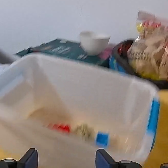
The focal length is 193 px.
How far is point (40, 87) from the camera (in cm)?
42.6
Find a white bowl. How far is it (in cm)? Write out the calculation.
Location: (94, 42)
Edges: (79, 41), (107, 46)
Size in pixels = √((107 − 79)² + (46 − 41)²) = 28 px
Physical size ≈ 9.1 cm
Depth = focal length × physical size / size in pixels = 193 × 9.1 / 28 = 62.7 cm
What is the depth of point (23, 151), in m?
0.324
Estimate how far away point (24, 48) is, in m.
0.894
